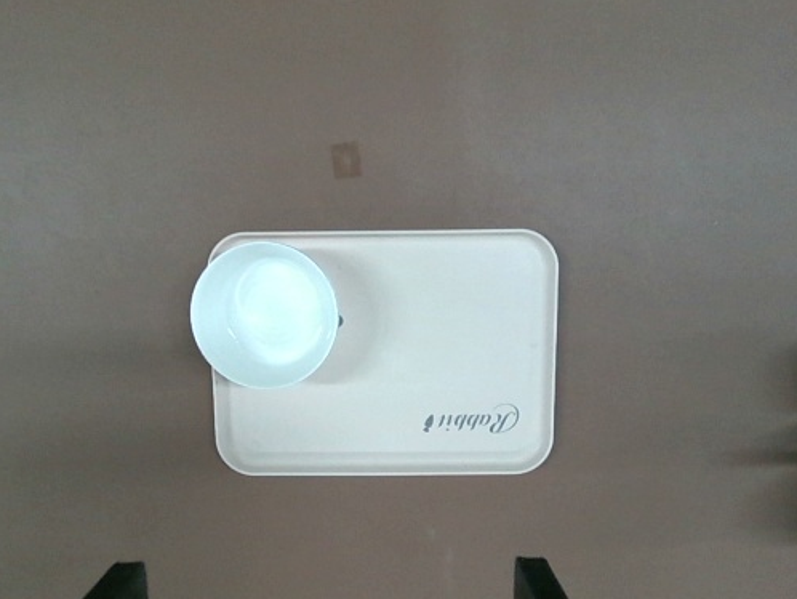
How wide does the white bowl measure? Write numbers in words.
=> one hundred twenty millimetres
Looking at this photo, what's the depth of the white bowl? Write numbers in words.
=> five hundred thirty-seven millimetres
